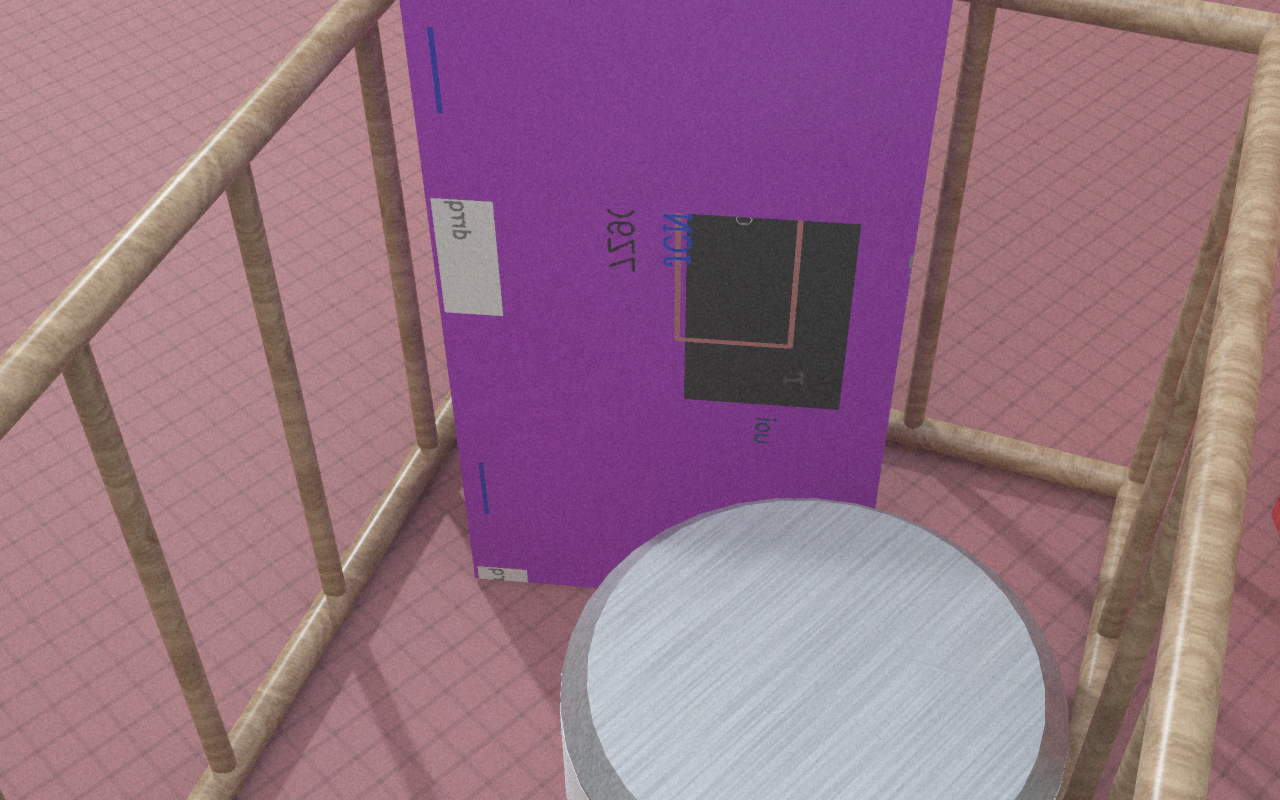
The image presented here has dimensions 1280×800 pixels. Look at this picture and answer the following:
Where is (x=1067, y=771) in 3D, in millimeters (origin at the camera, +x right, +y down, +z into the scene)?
(90, 78, 330)

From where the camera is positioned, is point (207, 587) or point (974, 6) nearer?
point (974, 6)

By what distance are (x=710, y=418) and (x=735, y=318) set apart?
29 mm

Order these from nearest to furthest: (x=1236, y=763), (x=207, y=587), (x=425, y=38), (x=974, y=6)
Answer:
(x=425, y=38)
(x=974, y=6)
(x=1236, y=763)
(x=207, y=587)

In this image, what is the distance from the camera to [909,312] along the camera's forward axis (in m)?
0.445

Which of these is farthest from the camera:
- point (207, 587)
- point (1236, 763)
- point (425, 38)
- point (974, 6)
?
point (207, 587)

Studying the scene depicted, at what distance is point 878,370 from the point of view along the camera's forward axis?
0.315 m

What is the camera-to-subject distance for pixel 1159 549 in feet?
0.852

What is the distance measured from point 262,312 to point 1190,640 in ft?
0.596

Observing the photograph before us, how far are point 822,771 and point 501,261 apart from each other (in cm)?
13.0

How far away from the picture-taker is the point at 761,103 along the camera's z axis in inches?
10.73

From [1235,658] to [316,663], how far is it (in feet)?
0.692

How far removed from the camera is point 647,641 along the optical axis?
0.231 meters

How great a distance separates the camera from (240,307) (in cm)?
44.8

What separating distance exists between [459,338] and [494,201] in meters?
0.037

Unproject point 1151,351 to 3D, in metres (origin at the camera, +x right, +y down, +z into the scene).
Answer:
(0.141, -0.013, 0.433)

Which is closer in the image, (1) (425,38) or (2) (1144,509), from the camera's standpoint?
(1) (425,38)

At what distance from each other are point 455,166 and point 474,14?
0.108ft

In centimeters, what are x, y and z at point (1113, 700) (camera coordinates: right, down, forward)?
(8.7, 5.6, 28.9)

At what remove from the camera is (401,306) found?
0.362 m

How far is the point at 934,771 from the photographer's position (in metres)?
0.215

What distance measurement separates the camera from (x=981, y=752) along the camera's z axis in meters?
0.217
